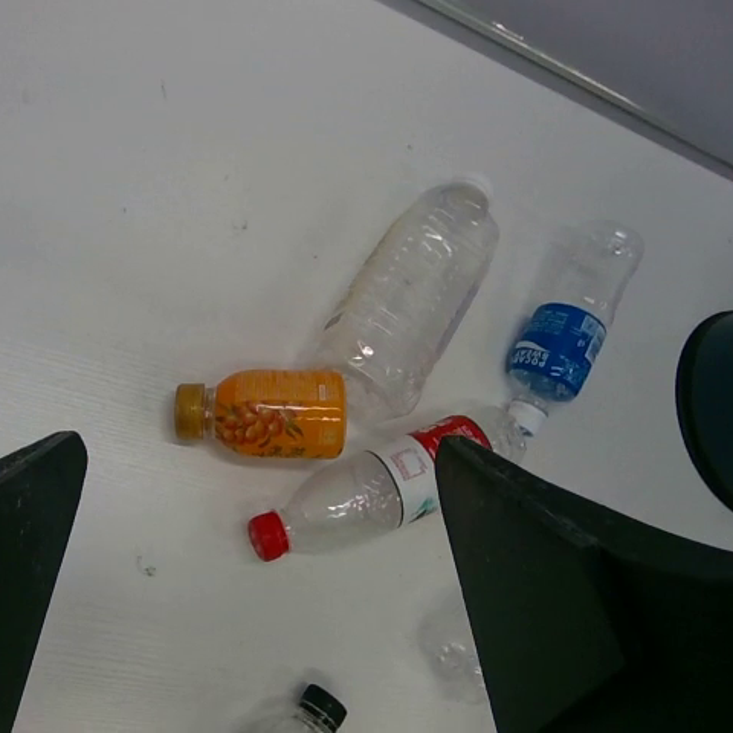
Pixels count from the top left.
Would pushing the red cap at (266, 530) toward the labelled bottle at (382, 489) send it rightward in this image? -> Yes
Which direction word would guide someone correctly about where the labelled bottle at (382, 489) is relative to the red cap at (266, 530), right or left? -> Right
